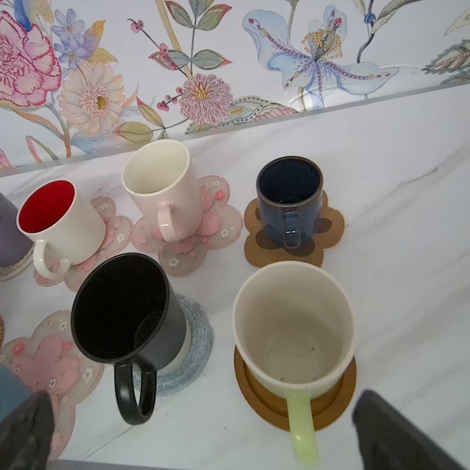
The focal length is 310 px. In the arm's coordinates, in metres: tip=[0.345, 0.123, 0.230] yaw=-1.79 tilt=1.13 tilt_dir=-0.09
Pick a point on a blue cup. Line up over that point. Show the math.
Blue cup: at (289, 177)
Going straight down, the gripper lands at: (264, 452)
Gap right in the image ~ 0.063 m
Gap up in the image ~ 0.226 m
Image right, in the arm's axes = (cos(yaw), sin(yaw)) = (cos(-1.79), sin(-1.79)) = (-0.217, -0.976)
Image up, in the arm's axes = (-sin(yaw), cos(yaw)) = (0.976, -0.217)
Move = gap right * image right + gap up * image up = 0.063 * (-0.217, -0.976) + 0.226 * (0.976, -0.217) = (0.207, -0.111) m
New position = tip + move = (0.345, 0.123) + (0.207, -0.111) = (0.552, 0.012) m
Length of the move = sqrt(0.207**2 + (-0.111)**2) = 0.235 m
Already lined up (within 0.02 m)? 0.235 >= 0.02, so no
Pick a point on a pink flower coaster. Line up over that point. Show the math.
Pink flower coaster: at (182, 255)
Going straight down, the gripper lands at: (264, 452)
Gap right in the image ~ -0.078 m
Gap up in the image ~ 0.201 m
Image right, in the arm's axes = (cos(yaw), sin(yaw)) = (cos(-1.79), sin(-1.79)) = (-0.217, -0.976)
Image up, in the arm's axes = (-sin(yaw), cos(yaw)) = (0.976, -0.217)
Move = gap right * image right + gap up * image up = -0.078 * (-0.217, -0.976) + 0.201 * (0.976, -0.217) = (0.213, 0.033) m
New position = tip + move = (0.345, 0.123) + (0.213, 0.033) = (0.558, 0.156) m
Length of the move = sqrt(0.213**2 + 0.033**2) = 0.216 m
Already lined up (within 0.02 m)? 0.216 >= 0.02, so no
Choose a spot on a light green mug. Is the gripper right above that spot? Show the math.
Light green mug: at (295, 334)
Going straight down, the gripper lands at: (264, 452)
Gap right in the image ~ 0.042 m
Gap up in the image ~ 0.086 m
Image right, in the arm's axes = (cos(yaw), sin(yaw)) = (cos(-1.79), sin(-1.79)) = (-0.217, -0.976)
Image up, in the arm's axes = (-sin(yaw), cos(yaw)) = (0.976, -0.217)
Move = gap right * image right + gap up * image up = 0.042 * (-0.217, -0.976) + 0.086 * (0.976, -0.217) = (0.075, -0.060) m
New position = tip + move = (0.345, 0.123) + (0.075, -0.060) = (0.420, 0.063) m
Length of the move = sqrt(0.075**2 + (-0.060)**2) = 0.096 m
Lined up (within 0.02 m)? 0.096 >= 0.02, so no
